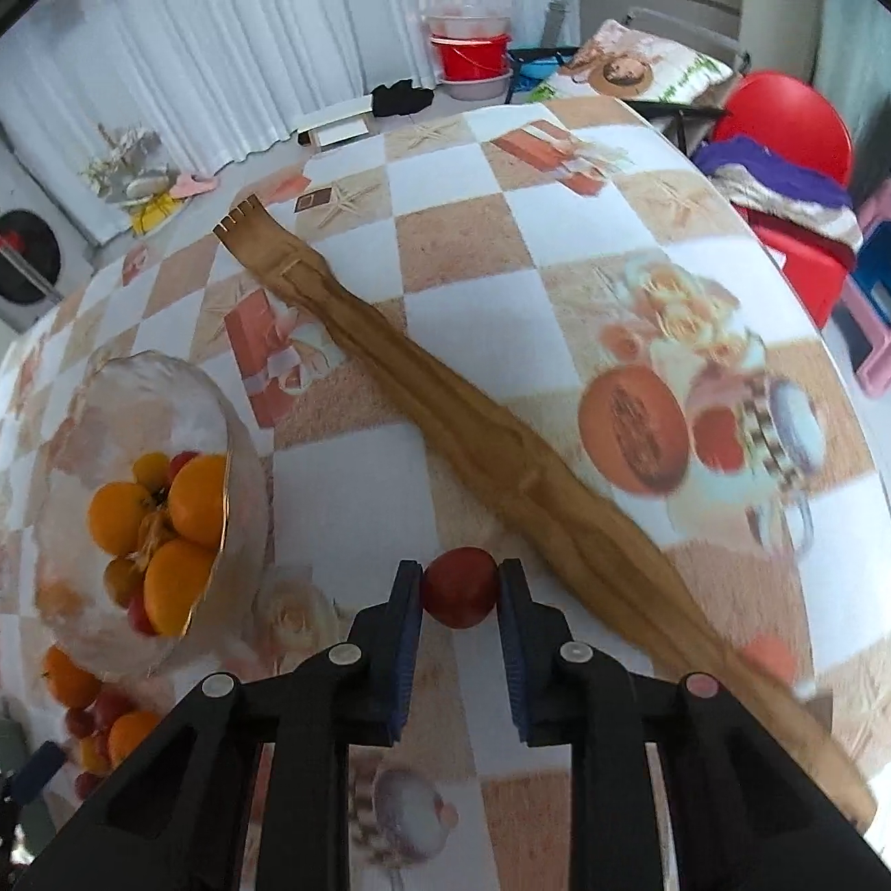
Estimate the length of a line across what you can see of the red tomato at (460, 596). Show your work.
True size ≈ 2.3 cm
Opposite edges: (460, 547), (460, 628)
Size in pixels = 628 − 547 = 81 px
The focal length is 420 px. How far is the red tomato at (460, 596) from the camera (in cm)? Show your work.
Distance from the camera = focal length × true size / size in pixels = 420 × 2.3 / 81 = 11.9 cm
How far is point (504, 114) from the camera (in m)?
0.23
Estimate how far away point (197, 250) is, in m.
0.24
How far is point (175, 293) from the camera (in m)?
0.22
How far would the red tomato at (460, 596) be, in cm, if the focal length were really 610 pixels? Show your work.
Distance from the camera = focal length × true size / size in pixels = 610 × 2.3 / 81 = 17.3 cm
